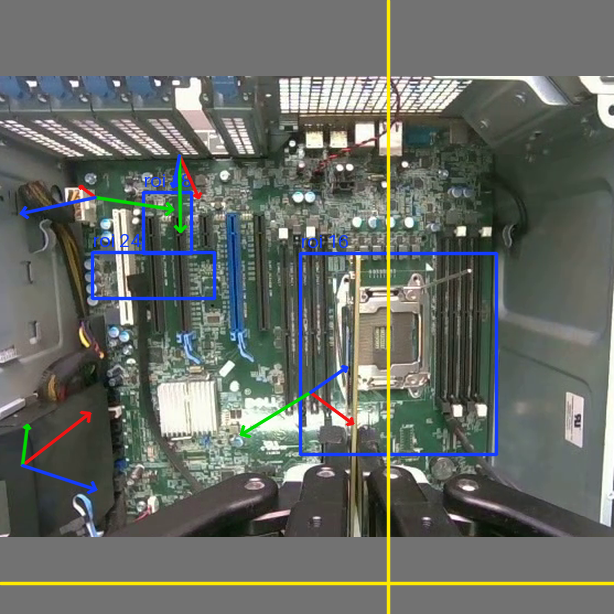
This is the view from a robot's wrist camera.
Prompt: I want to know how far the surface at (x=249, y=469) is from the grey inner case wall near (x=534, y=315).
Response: 0.255 m

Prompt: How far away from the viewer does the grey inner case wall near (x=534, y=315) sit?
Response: 0.303 m

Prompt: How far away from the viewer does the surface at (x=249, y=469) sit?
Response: 0.365 m

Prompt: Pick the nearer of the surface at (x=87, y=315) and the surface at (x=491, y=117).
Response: The surface at (x=491, y=117)

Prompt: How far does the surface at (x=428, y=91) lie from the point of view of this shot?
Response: 0.263 m

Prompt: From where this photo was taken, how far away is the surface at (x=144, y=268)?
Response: 0.346 m

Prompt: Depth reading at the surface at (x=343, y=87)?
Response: 0.252 m

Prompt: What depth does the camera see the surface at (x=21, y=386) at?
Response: 0.273 m

